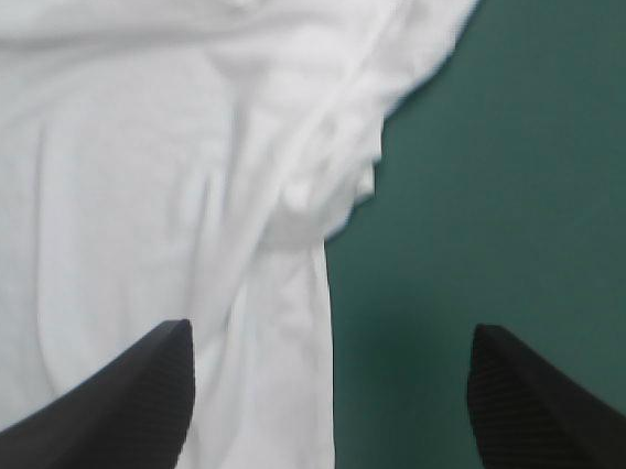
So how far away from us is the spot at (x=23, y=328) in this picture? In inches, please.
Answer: 14.7 in
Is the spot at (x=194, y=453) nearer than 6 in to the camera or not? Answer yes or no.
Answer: No
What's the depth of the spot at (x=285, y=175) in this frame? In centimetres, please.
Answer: 36.2 cm
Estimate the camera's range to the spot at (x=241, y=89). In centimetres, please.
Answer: 38.5 cm
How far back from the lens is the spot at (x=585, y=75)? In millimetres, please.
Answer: 359 mm
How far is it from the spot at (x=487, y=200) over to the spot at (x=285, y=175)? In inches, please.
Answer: 5.2 in
